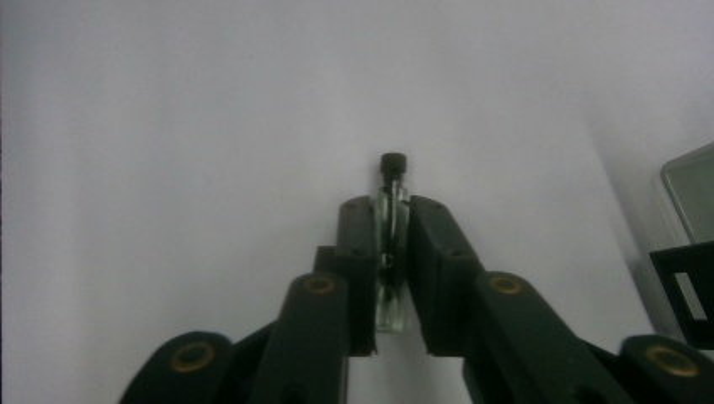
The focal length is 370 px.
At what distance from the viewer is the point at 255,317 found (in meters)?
0.110

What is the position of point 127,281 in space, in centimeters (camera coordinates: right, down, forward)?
(-7.1, 2.5, 11.3)

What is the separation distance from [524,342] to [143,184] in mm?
119

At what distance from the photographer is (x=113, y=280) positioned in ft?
0.373

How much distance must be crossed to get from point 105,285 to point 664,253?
0.541ft

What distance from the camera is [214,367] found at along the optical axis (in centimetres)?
5.2

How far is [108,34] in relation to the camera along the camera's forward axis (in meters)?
0.132

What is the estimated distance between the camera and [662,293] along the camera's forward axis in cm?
10.7

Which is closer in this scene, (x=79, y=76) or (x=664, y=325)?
(x=664, y=325)

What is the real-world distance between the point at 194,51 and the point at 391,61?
70mm

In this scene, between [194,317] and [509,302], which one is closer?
[509,302]

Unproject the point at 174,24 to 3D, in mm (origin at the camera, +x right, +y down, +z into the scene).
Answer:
(-66, -64, 132)

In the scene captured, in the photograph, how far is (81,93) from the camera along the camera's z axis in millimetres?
127

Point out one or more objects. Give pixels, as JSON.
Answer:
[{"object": "small clear glass vial", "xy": [389, 253]}]

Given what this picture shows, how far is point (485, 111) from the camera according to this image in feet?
0.397

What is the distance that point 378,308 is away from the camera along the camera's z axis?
0.292ft

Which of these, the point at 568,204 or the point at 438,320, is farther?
the point at 568,204

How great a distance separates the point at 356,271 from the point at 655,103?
120mm
